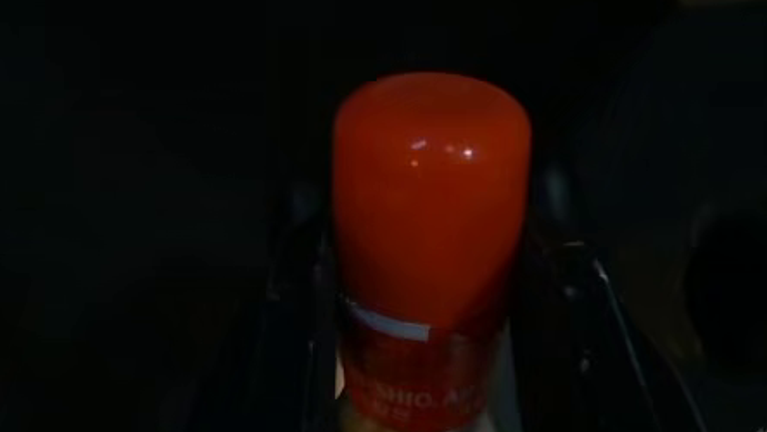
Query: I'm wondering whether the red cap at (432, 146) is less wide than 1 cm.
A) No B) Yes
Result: A) No
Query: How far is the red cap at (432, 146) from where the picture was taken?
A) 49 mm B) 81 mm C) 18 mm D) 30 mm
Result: B) 81 mm
